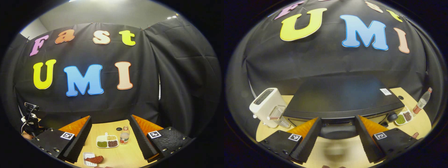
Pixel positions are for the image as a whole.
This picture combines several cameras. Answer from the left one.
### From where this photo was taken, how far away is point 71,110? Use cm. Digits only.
57.2

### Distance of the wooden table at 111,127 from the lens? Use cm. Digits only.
57.6

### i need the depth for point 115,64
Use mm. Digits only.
682

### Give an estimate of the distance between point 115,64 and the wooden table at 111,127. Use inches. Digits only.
26.3

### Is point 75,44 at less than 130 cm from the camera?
Yes

